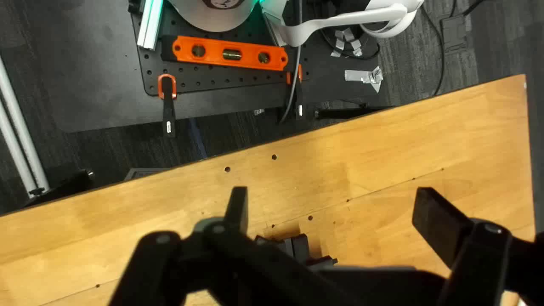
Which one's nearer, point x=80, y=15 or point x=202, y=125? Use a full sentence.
For point x=80, y=15 versus point x=202, y=125, closer to the camera is point x=80, y=15.
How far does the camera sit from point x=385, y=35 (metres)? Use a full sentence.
The camera is separated from point x=385, y=35 by 0.552 meters.
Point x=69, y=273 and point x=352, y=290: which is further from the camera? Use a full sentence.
In this photo, of point x=69, y=273 and point x=352, y=290, the more distant one is point x=69, y=273.
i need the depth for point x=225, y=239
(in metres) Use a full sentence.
From the viewpoint of this photo, point x=225, y=239 is 0.108 meters away.
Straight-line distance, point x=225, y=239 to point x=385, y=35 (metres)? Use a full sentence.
Point x=225, y=239 and point x=385, y=35 sit about 0.549 meters from each other.
